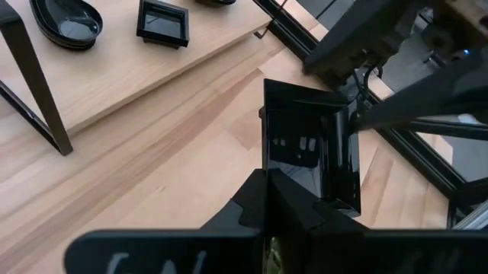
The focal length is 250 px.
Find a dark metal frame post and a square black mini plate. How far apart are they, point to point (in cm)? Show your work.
Dark metal frame post: at (51, 130), depth ~ 21.2 cm
Square black mini plate: at (163, 26), depth ~ 31.8 cm
Gap in the image plane ~ 15.2 cm
Depth gap = 31.8 - 21.2 = 10.6 cm
Total distance = sqrt(gap in the image plane**2 + depth gap**2) = sqrt(15.2**2 + 10.6**2) = 18.5 cm
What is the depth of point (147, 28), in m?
0.306
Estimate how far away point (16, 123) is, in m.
0.257
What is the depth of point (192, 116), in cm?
35.0
